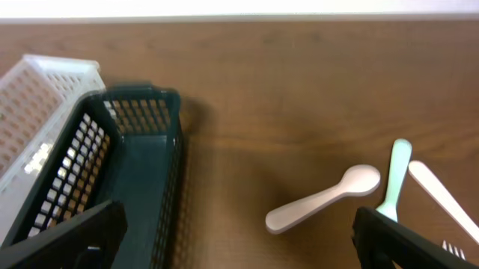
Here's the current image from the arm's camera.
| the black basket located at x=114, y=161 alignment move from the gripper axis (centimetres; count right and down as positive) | -17.3, 10.5 |
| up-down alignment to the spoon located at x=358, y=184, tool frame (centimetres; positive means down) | 11.1 |
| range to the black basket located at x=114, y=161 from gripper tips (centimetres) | 29.7 |
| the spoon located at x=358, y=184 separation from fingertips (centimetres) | 25.6 |
